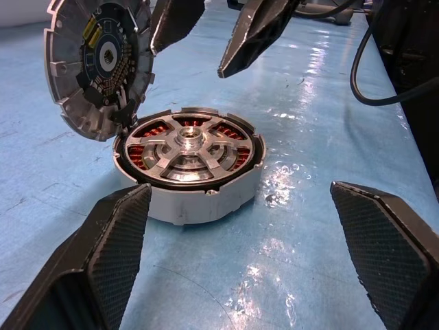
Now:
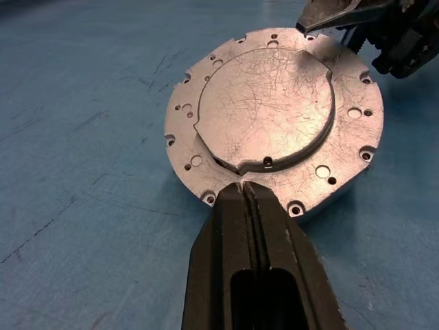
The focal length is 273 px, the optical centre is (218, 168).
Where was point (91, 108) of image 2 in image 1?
[62, 128]
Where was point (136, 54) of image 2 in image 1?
hidden
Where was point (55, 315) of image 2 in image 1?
out of view
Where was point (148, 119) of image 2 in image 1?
[107, 143]
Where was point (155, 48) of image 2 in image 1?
hidden
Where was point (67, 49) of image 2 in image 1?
hidden
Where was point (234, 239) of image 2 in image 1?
on the gripper
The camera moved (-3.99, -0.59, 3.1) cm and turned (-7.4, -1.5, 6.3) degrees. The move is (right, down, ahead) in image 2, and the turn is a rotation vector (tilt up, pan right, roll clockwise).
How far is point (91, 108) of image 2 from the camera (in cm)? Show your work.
Match in image 1: (62, 128)
Lens distortion: small
Corrected for the turn = (62, 128) rotated by (7.4, 1.5, -6.3) degrees = (62, 109)
Shift in x = 62 − 91 = -29 px
Pixels from centre = 62 − 218 = -156 px
Depth = (focal length × move right − pixels from centre × move ahead) ÷ shift = (273 × (-3.99) − (-156) × 3.1) ÷ (-29) = (-1089.27 − (-483.6)) ÷ (-29) = -605.67 ÷ (-29) = 20.9 cm
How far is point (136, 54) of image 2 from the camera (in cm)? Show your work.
Match in image 1: hidden, so can't triangulate
Depth ≈ 27.6 cm
